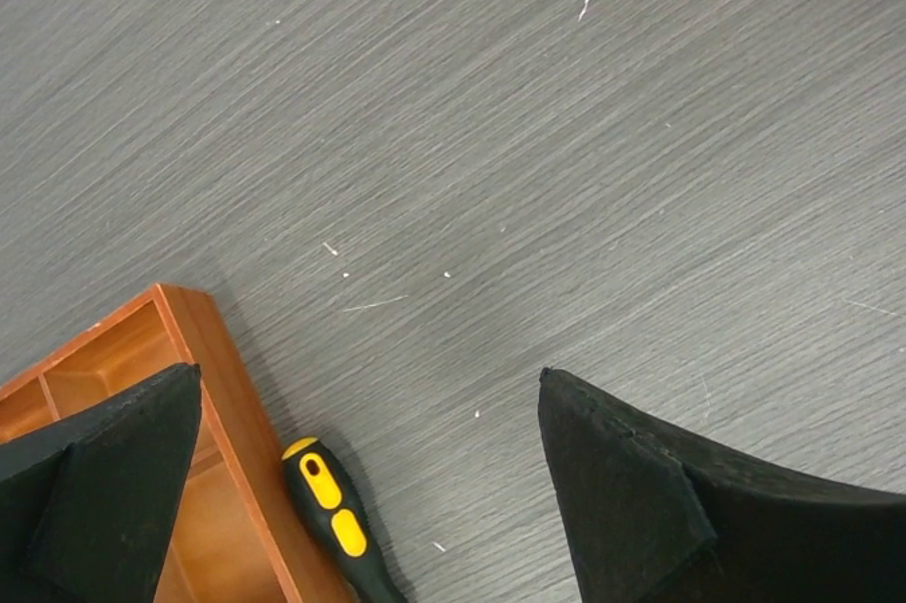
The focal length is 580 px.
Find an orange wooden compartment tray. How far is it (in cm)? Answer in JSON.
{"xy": [249, 576], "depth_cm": 31.5}
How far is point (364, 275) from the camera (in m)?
0.32
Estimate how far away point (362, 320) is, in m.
0.32
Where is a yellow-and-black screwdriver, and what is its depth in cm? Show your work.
Pixel: (324, 493)
Edges: (324, 547), (369, 525)
Apparent size = √((369 − 324)² + (547 − 525)²) = 50 px
Actual size ≈ 2.4 cm
Depth = focal length × actual size ÷ apparent size = 580 × 2.4 ÷ 50 = 27.8 cm
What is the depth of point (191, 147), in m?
0.36
